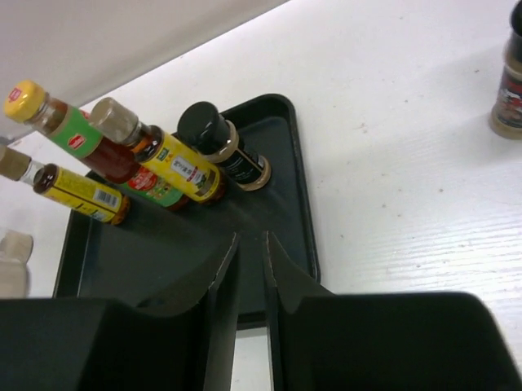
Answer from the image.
What's the spacing between the jaw tips and the small dark bottle at (x=204, y=129)?
A) 5.4 in B) 11.5 in C) 1.2 in D) 2.5 in
-> A
What's the spacing between the jaw tips and the slim dark yellow-labelled bottle at (x=73, y=191)?
A) 11.8 in B) 18.7 in
-> A
